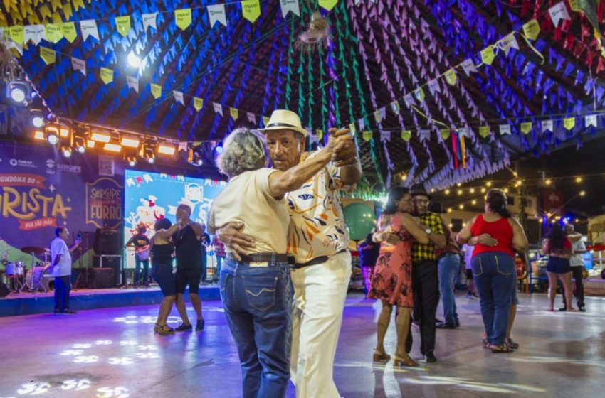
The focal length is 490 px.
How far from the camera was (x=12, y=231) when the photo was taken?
43.0 ft

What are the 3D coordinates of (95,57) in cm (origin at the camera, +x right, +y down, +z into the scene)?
(-491, -336, 1156)

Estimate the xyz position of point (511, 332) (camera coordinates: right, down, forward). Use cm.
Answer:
(264, 170, 618)

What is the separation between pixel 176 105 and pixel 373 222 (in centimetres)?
702

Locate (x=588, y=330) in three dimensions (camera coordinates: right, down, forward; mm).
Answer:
(3706, 1703, 6336)

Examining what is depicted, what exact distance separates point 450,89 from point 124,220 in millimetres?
10239

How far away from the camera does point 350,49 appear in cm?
1158

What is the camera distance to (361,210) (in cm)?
1535

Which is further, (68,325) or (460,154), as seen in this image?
(460,154)

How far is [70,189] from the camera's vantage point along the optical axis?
14297 millimetres

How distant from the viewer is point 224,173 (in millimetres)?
2447

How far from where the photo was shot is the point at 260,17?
35.7 ft

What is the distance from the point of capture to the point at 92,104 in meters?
13.0

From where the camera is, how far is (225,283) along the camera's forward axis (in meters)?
2.22

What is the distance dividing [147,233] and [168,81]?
5.00 metres

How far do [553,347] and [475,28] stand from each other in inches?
256

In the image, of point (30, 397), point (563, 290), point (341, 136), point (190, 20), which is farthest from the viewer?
point (563, 290)

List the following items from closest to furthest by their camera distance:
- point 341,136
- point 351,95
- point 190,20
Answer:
point 341,136
point 190,20
point 351,95

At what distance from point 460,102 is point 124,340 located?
1061 centimetres

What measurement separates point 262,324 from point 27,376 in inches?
119

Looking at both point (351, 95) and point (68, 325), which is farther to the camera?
point (351, 95)

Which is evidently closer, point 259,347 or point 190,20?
point 259,347

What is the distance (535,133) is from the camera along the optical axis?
13359 mm
